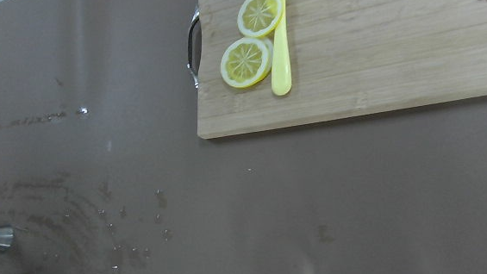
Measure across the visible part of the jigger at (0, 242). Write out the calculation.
Physical span ≈ 3.3 cm
Endpoints: (0, 227), (0, 251)
Span in the image = 251 − 227 = 24 px
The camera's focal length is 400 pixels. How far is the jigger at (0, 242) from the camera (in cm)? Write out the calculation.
Distance from the camera = focal length × physical span ÷ span in the image = 400 × 3.3 ÷ 24 = 55.0 cm
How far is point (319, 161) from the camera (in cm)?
41.2
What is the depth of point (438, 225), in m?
0.358
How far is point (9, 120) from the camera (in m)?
0.608
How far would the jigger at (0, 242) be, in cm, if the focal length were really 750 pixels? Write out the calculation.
Distance from the camera = focal length × physical span ÷ span in the image = 750 × 3.3 ÷ 24 = 103.1 cm
